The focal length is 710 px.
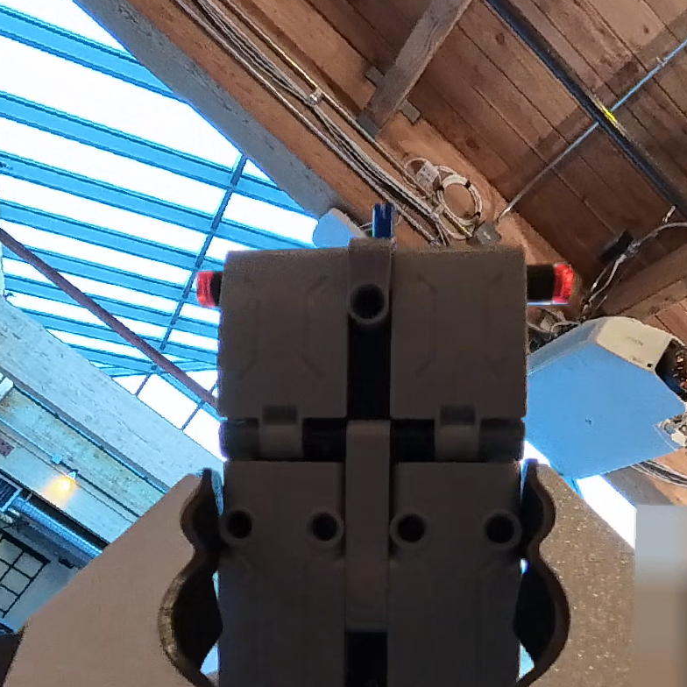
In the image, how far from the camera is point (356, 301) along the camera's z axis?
0.135 meters

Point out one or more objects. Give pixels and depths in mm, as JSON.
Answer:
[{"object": "grey brick-built assembly", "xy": [370, 512], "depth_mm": 125}]

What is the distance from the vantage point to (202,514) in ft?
0.385

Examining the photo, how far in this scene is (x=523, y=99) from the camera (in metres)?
2.933

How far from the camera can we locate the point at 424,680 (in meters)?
0.120

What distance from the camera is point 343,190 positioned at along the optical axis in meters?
2.935

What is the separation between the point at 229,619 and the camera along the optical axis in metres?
0.124

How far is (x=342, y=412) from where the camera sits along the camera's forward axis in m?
0.130
